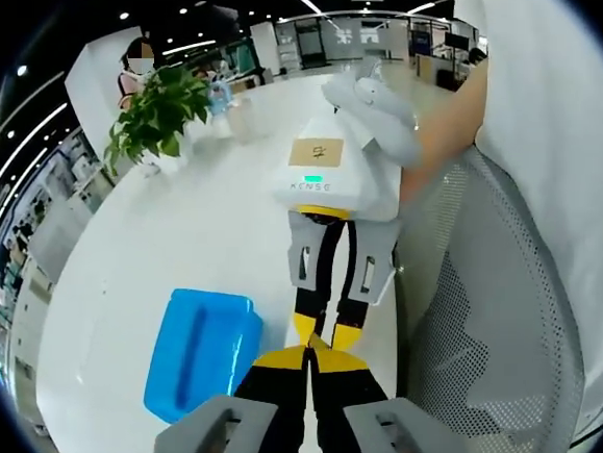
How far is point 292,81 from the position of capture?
1271 millimetres

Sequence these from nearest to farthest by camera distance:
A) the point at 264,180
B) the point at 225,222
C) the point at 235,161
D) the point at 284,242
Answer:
the point at 284,242, the point at 225,222, the point at 264,180, the point at 235,161

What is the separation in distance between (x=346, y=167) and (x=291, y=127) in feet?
2.013

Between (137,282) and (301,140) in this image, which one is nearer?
(301,140)

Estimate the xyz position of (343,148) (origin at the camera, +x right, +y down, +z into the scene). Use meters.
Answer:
(0.018, -0.035, 0.092)

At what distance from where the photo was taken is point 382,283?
0.473ft

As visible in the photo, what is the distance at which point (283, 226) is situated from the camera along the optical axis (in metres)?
0.354

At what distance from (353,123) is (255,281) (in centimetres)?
25.4

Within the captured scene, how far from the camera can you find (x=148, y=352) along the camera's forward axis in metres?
0.240

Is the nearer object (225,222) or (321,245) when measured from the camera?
(321,245)

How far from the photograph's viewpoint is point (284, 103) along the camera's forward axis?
85.8cm

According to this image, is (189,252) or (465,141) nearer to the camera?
(465,141)

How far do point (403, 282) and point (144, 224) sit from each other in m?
0.592

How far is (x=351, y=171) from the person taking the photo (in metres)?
0.090

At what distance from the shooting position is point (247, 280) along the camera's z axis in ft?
0.978

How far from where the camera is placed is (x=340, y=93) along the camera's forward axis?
0.291 ft

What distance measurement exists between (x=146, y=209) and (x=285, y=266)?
0.489m

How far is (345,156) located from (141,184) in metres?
0.862

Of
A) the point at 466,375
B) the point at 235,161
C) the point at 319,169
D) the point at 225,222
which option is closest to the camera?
the point at 319,169

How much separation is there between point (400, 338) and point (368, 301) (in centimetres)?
13.7

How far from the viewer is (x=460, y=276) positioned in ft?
0.610

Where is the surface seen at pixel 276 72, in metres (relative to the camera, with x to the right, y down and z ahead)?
(-0.669, -3.873, 4.508)

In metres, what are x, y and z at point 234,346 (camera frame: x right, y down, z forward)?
(-0.084, 0.145, 0.232)
